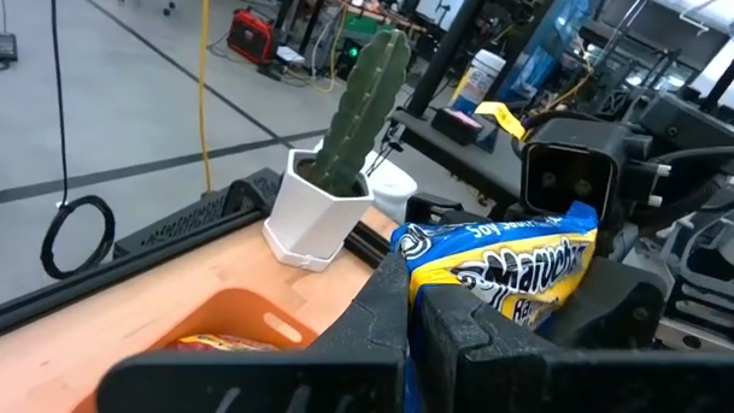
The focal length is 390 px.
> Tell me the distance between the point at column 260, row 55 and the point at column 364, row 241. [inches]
154.6 in
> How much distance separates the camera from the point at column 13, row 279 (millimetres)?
1251 mm
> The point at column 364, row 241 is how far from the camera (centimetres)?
70.6 cm
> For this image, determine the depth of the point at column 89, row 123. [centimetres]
210.5 cm
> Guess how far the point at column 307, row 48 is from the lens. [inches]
182.2 in
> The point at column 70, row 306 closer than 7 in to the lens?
nope
